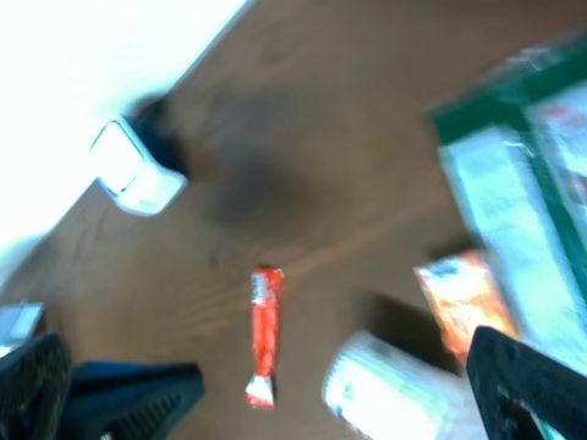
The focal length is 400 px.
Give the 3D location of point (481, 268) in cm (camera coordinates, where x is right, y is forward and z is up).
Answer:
(14.1, 31.1, -3.6)

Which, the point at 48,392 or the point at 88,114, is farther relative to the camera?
the point at 88,114

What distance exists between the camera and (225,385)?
0.499 m

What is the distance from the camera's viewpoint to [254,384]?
458 millimetres

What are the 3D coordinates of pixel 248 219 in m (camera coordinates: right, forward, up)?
(-0.056, 0.488, 0.001)

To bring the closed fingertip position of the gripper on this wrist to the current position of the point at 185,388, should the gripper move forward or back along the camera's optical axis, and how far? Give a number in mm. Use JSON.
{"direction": "forward", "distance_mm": 156}

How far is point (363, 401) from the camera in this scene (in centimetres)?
31.7

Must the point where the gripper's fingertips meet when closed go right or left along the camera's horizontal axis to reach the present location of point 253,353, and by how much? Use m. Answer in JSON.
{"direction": "left", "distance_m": 0.040}

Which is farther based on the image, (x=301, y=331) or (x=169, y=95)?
(x=169, y=95)

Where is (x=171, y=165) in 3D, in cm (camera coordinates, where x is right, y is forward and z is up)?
(-17.1, 54.5, 7.6)

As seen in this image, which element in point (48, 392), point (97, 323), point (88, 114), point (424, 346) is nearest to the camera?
point (48, 392)

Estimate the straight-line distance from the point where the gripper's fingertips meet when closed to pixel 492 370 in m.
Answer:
0.051

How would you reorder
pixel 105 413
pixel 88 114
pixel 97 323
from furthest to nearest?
pixel 97 323 > pixel 88 114 > pixel 105 413

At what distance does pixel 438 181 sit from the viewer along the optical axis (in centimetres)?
36.6

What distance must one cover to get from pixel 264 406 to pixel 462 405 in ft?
0.723

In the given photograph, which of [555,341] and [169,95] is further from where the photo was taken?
[169,95]

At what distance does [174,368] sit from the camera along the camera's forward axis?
0.255 meters

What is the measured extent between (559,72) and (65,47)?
50.3 cm

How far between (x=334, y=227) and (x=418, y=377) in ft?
0.544

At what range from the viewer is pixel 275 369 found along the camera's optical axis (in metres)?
0.456

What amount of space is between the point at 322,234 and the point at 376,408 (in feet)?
0.589

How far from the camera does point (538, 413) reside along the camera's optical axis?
75 millimetres

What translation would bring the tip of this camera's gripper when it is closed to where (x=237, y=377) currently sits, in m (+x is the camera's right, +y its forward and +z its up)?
(-0.061, 0.393, -0.161)

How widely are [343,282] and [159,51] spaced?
0.386 meters

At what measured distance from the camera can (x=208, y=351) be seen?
0.519 m

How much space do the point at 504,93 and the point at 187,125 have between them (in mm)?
395

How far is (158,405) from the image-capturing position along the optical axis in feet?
0.797
